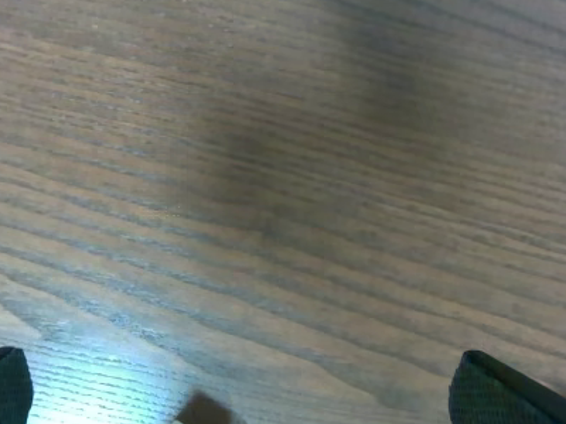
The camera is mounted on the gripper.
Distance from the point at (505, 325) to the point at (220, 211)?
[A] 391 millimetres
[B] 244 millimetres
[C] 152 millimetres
[C] 152 millimetres
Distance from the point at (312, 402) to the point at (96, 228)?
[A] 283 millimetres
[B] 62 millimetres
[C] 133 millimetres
[C] 133 millimetres
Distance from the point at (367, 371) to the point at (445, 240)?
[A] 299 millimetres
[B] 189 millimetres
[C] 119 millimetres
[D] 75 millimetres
[D] 75 millimetres
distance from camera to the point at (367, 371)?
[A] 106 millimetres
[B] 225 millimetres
[B] 225 millimetres
